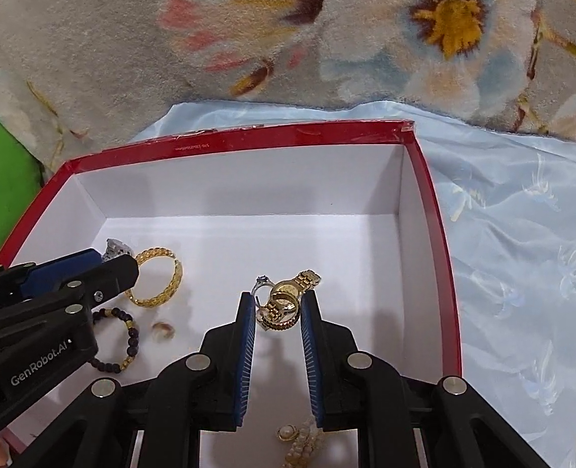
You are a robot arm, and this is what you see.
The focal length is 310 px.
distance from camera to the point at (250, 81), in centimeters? 28.0 centimeters.
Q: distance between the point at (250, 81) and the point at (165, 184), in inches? 5.1 inches.
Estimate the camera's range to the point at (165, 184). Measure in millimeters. 263 millimeters.
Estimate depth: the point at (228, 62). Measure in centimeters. 26.2 centimeters.
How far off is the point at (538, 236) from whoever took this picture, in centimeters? 20.1 centimeters.
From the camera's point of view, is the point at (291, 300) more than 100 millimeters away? Yes.
